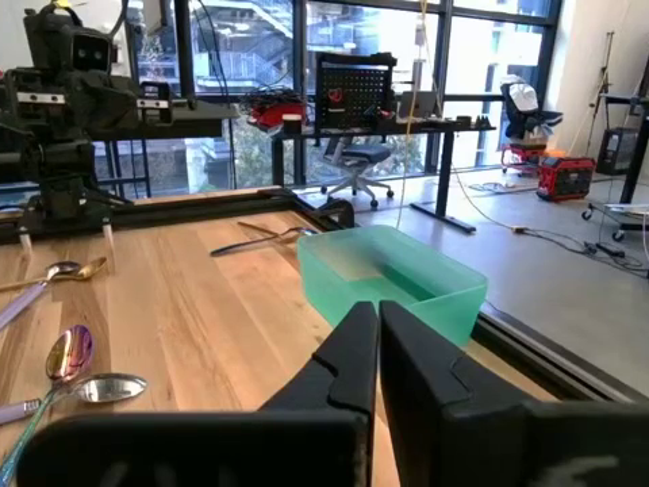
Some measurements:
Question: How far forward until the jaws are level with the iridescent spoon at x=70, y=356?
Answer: Roughly 8.5in

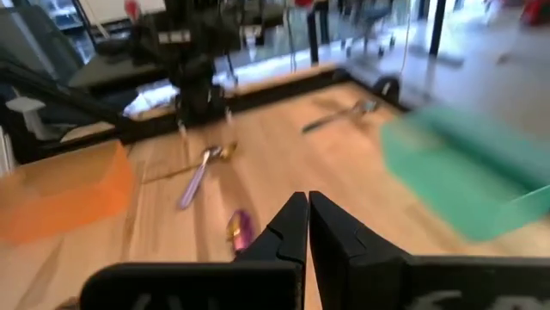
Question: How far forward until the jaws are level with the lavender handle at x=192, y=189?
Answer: Roughly 12.1in

